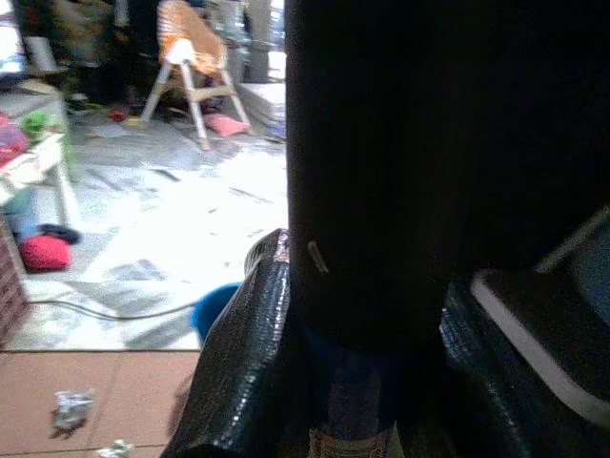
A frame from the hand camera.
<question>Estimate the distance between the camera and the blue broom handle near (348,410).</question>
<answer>Approx. 68 millimetres.</answer>
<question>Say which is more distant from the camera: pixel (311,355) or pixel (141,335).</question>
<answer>Pixel (141,335).</answer>
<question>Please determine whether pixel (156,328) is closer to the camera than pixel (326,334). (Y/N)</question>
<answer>N.</answer>
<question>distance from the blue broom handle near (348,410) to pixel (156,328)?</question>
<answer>Approx. 1265 millimetres.</answer>
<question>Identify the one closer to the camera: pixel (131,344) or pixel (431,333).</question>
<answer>Pixel (431,333).</answer>
